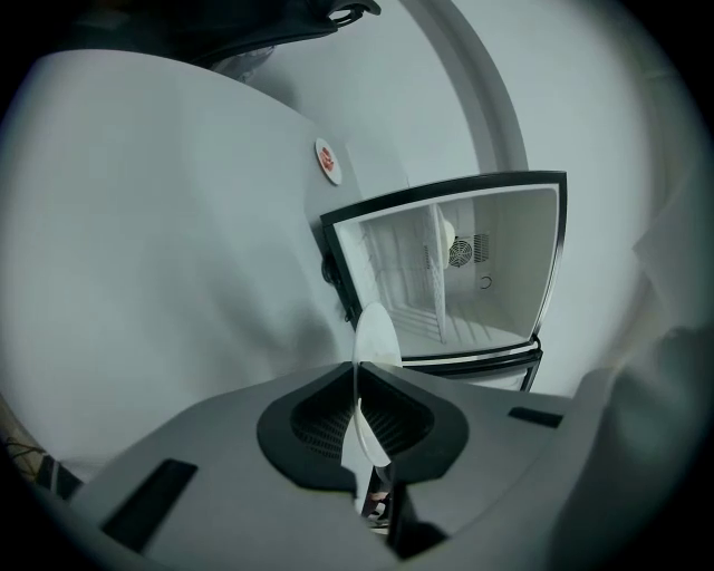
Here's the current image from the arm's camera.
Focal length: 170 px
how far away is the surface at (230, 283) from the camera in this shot 0.165 m.
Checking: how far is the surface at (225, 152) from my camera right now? 0.158 m.
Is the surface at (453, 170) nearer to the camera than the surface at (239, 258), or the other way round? The surface at (239, 258).
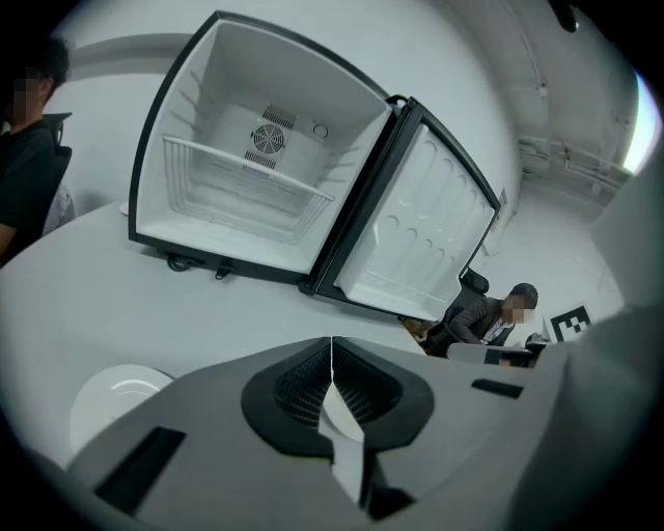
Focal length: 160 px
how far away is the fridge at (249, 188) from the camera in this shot 0.400 m.
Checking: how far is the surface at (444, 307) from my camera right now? 0.377 m.
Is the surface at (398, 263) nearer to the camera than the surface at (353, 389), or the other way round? The surface at (353, 389).
